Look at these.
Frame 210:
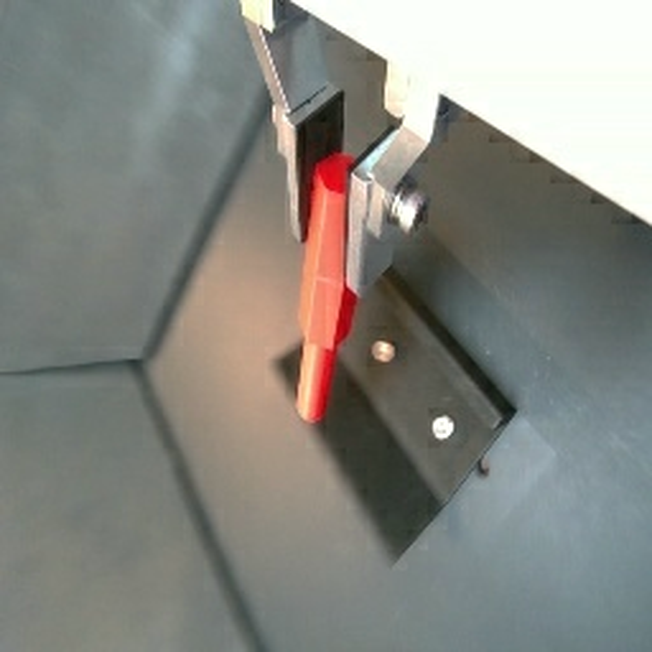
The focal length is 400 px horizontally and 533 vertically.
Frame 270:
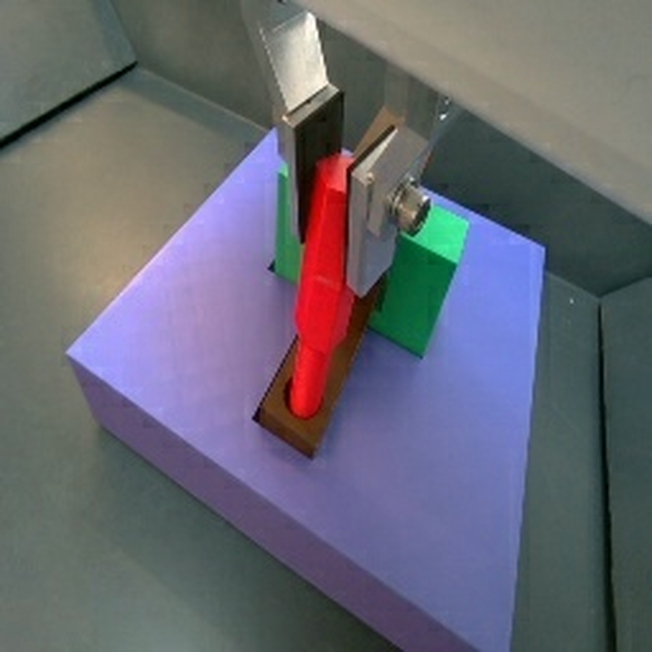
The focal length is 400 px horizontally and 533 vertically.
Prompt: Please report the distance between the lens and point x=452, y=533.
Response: Looks like 18.1 cm.

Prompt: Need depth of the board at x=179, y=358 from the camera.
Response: Roughly 21.0 cm.

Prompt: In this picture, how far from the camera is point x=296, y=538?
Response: I'd estimate 18.6 cm.

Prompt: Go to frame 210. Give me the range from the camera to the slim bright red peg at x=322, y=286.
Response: About 15.2 cm from the camera.

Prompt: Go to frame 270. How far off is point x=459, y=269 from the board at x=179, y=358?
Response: Around 19.0 cm, point to point.

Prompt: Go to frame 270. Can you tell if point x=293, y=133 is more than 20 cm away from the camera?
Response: No.

